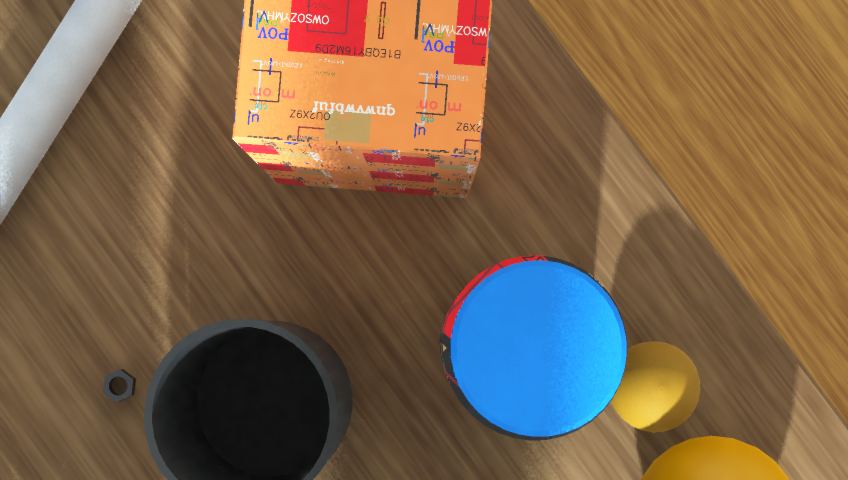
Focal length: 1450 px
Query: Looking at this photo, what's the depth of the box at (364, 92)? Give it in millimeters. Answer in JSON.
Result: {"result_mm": 507}
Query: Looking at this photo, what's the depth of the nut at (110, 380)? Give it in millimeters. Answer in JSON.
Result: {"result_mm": 650}
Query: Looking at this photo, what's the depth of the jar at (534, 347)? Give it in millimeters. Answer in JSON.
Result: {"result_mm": 512}
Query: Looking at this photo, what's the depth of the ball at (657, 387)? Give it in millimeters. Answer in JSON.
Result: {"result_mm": 616}
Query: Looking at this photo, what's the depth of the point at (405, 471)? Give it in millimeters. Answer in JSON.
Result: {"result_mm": 654}
